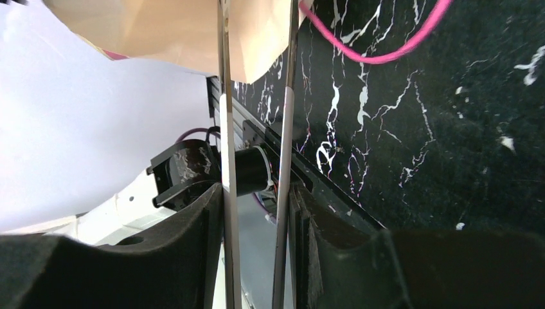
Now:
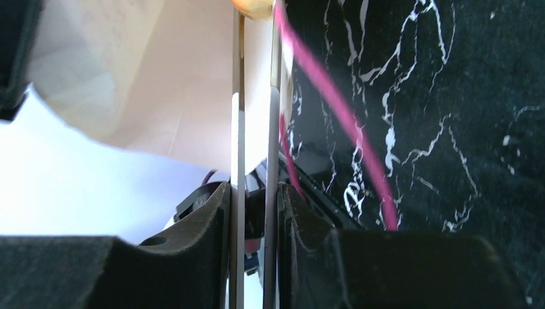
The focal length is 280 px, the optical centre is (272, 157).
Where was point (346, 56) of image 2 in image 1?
[329, 19]
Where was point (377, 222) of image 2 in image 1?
[345, 176]
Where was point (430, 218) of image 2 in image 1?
[392, 166]
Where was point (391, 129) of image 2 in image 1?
[365, 87]
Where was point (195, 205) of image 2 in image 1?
[173, 159]
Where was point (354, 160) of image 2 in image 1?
[328, 119]
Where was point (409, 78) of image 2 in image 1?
[385, 38]
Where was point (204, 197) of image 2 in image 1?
[184, 152]
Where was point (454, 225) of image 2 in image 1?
[411, 169]
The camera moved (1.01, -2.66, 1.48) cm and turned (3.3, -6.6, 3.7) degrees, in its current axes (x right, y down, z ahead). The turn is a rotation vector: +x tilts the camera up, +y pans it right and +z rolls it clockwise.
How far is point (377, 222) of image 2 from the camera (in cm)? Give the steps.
Match in image 1: (345, 176)
Lens distortion: small
Corrected for the turn = (345, 176) rotated by (-3.3, 6.6, -3.7) degrees = (383, 187)
Parallax in y = 187 - 222 = -35 px
Pixels from centre = 187 - 157 = 30 px
Depth = (focal length × move down - pixels from centre × move ahead) / parallax = (280 × (-2.66) - 30 × 1.48) / (-35) = (-744.8 - 44.4) / (-35) = -789.2 / (-35) = 22.5 cm
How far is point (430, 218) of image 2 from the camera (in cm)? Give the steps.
Match in image 1: (392, 166)
Lens distortion: small
Corrected for the turn = (392, 166) rotated by (-3.3, 6.6, -3.7) degrees = (434, 174)
Parallax in y = 174 - 218 = -44 px
Pixels from centre = 174 - 157 = 17 px
Depth = (focal length × move down - pixels from centre × move ahead) / parallax = (280 × (-2.66) - 17 × 1.48) / (-44) = (-744.8 - 25.16) / (-44) = -769.96 / (-44) = 17.5 cm
